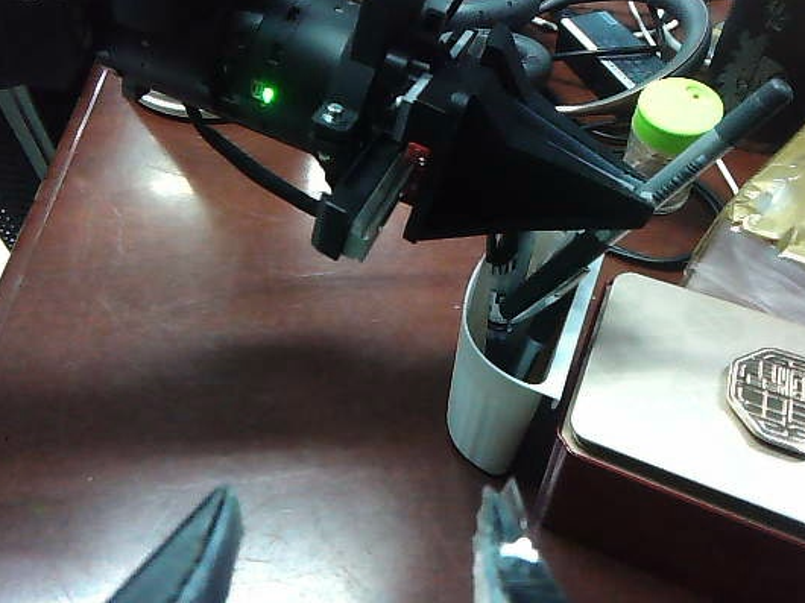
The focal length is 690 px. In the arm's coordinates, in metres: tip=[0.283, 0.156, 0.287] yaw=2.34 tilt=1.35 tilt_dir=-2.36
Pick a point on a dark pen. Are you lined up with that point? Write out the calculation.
Dark pen: pixel (713, 138)
Going straight down, the gripper lands: below the picture
Offset right in the picture ≈ 0.103 m
Offset up in the picture ≈ 0.147 m
Picture right, in the arm's axes = (cos(yaw), sin(yaw)) = (cos(2.34), sin(2.34)) = (-0.696, 0.718)
Picture up, in the arm's axes = (-sin(yaw), cos(yaw)) = (-0.718, -0.696)
Move = offset right × picture right + offset up × picture up = 0.103 × (-0.696, 0.718) + 0.147 × (-0.718, -0.696) = (-0.177, -0.028) m
Goal = tip + move = (0.283, 0.156) + (-0.177, -0.028) = (0.106, 0.128) m
Length of the move = √((-0.177)² + (-0.028)²) = 0.179 m
Lined up (within 0.02 m)? 0.179 ≥ 0.02, so no
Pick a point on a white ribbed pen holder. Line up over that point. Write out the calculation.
White ribbed pen holder: pixel (495, 400)
Going straight down, the gripper lands: below the picture
Offset right in the picture ≈ 0.038 m
Offset up in the picture ≈ 0.121 m
Picture right, in the arm's axes = (cos(yaw), sin(yaw)) = (cos(2.34), sin(2.34)) = (-0.696, 0.718)
Picture up, in the arm's axes = (-sin(yaw), cos(yaw)) = (-0.718, -0.696)
Move = offset right × picture right + offset up × picture up = 0.038 × (-0.696, 0.718) + 0.121 × (-0.718, -0.696) = (-0.113, -0.057) m
Goal = tip + move = (0.283, 0.156) + (-0.113, -0.057) = (0.170, 0.099) m
Length of the move = √((-0.113)² + (-0.057)²) = 0.127 m
Already lined up (within 0.02 m)? 0.127 ≥ 0.02, so no
